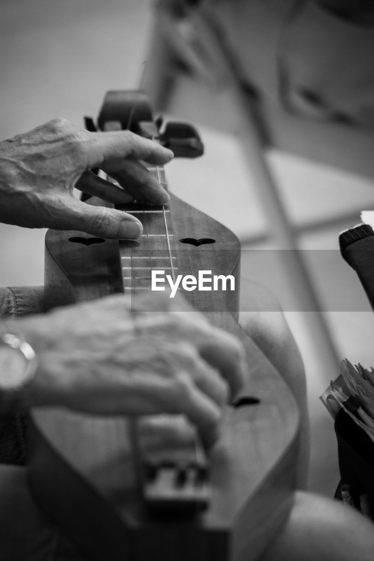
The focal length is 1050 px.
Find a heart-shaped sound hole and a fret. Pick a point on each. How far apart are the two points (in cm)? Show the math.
Heart-shaped sound hole: at (87, 240), depth ≈ 77.2 cm
Fret: at (146, 257), depth ≈ 72.2 cm
Gap across the image ≈ 4.8 cm
Depth gap = 77.2 − 72.2 = 5.0 cm
Distance = √(gap across the image² + depth gap²) = √(4.8² + 5.0²) = 6.9 cm
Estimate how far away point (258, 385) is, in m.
0.62
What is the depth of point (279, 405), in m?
0.61
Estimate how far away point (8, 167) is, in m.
0.77
